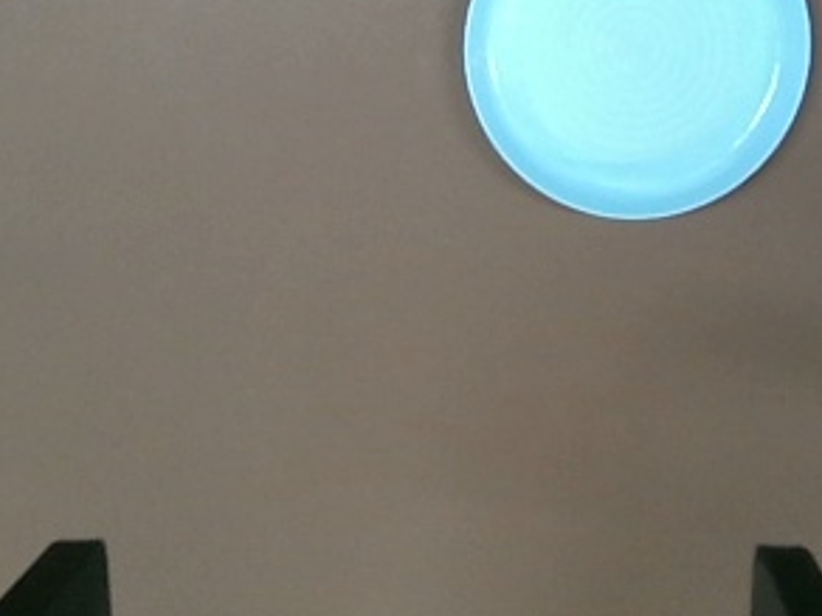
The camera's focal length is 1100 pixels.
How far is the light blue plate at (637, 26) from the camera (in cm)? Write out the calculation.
Real span ≈ 18.5 cm
Opposite edges: (465, 46), (809, 46)
Apparent span = 809 − 465 = 344 px
Distance = focal length × real span / apparent span = 1100 × 18.5 / 344 = 59.2 cm
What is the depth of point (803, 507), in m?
0.641
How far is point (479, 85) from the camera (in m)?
0.604
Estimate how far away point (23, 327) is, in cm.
67.0
